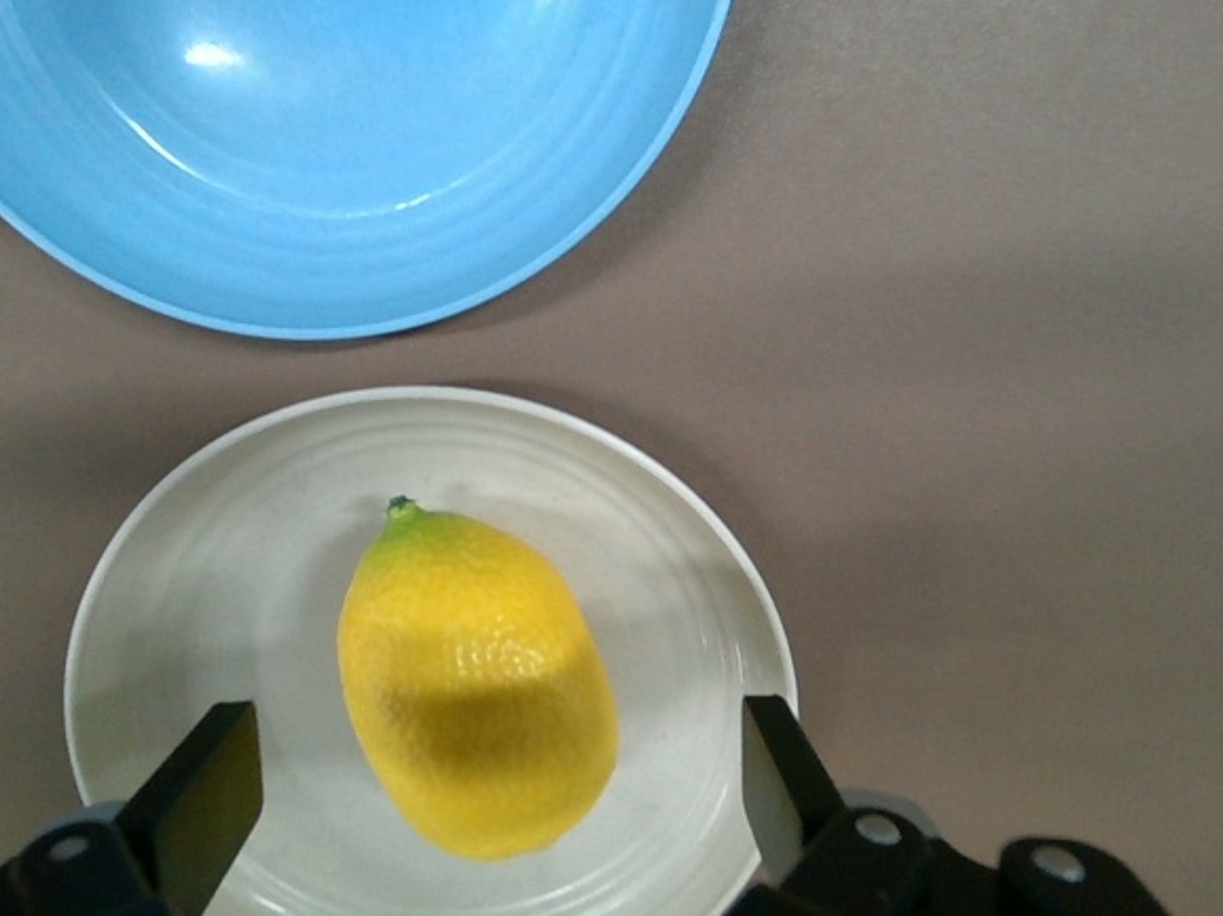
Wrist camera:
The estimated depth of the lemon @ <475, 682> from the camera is 17 centimetres.
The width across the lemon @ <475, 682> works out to 6 centimetres.
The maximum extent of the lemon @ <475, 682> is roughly 9 centimetres.
